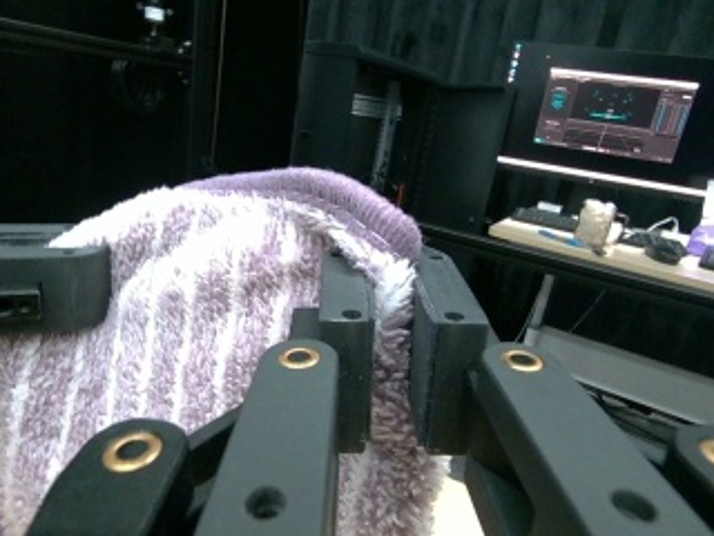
Query: camera to point 152,45 distance pls
In mm, please.
Result: 1220mm.
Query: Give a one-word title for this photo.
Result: Towel
Query: Please determine how far apart point 351,244 and the towel at 206,311 are. In mm, please.
Result: I'd say 57mm.
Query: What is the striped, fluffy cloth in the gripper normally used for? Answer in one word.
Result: Drying
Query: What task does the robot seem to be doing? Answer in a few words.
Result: Gripping and handling a towel
Query: How far does the camera sit from the towel at 206,311? In mm, please.
Result: The towel at 206,311 sits about 135mm away.
